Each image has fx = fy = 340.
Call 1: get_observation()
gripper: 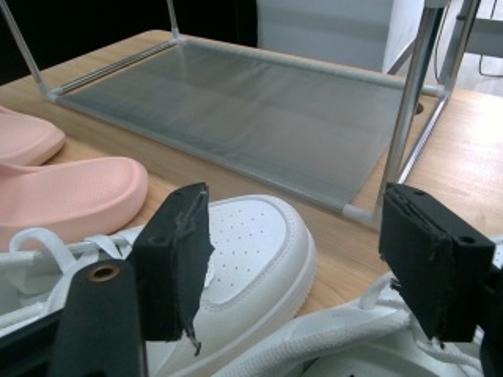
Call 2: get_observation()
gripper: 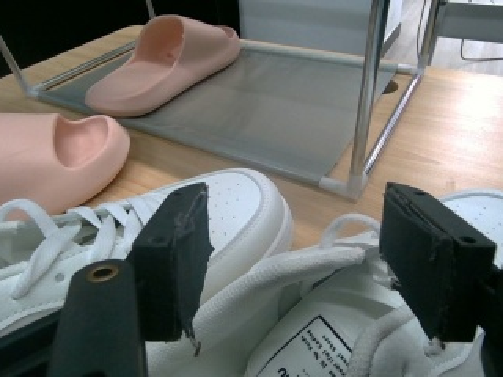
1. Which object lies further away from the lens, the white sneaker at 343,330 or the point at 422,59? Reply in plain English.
Looks like the point at 422,59.
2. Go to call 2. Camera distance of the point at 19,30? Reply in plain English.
Roughly 106.3 cm from the viewpoint.
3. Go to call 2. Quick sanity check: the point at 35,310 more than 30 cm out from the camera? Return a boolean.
False
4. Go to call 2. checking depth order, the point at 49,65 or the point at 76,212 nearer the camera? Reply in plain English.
The point at 76,212 is in front.
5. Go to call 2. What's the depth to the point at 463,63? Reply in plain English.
182.7 cm.
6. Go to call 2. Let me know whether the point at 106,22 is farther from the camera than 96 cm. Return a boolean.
True
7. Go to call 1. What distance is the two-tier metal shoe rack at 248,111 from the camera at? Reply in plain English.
It's about 42.6 cm away.
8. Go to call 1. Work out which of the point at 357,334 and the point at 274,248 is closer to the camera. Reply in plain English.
The nearer one is the point at 357,334.
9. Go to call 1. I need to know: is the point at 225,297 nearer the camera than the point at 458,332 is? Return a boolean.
False
